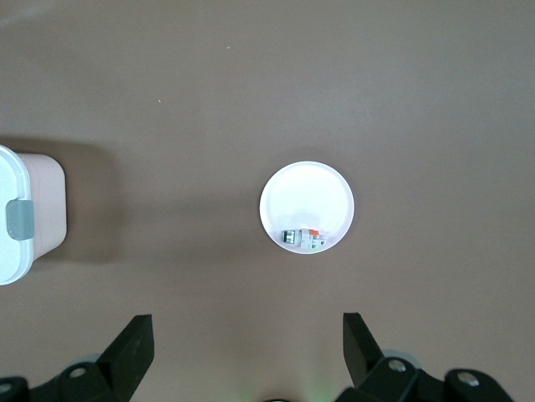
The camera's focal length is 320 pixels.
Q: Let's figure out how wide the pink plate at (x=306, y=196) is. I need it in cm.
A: about 18.7 cm
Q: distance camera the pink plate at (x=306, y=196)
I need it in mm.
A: about 649 mm
